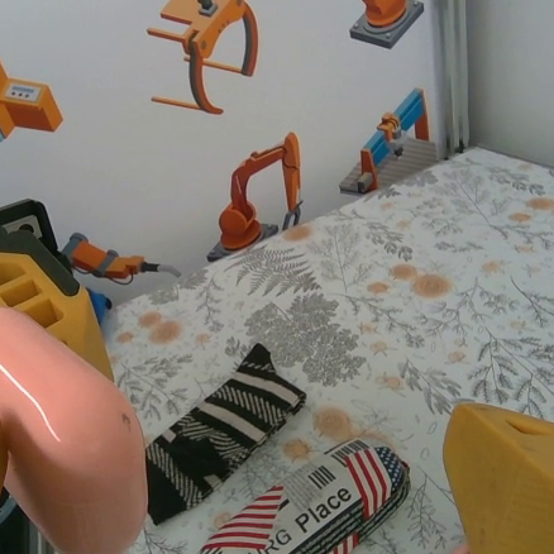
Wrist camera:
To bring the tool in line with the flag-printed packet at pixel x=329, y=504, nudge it right.
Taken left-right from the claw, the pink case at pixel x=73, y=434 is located 2.7 centimeters to the left.
